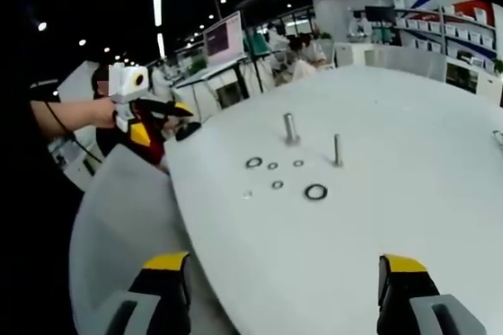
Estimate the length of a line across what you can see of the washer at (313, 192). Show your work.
Real size ≈ 3.5 cm
Edge pixels: (304, 192), (327, 192)
Size in pixels = 327 - 304 = 23 px
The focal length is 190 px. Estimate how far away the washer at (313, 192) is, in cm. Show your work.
Distance = focal length × real size / size in pixels = 190 × 3.5 / 23 = 28.9 cm
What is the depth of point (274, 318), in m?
0.15
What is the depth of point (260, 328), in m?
0.15
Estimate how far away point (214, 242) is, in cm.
24.9
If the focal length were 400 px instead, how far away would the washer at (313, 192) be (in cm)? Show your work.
Distance = focal length × real size / size in pixels = 400 × 3.5 / 23 = 60.9 cm
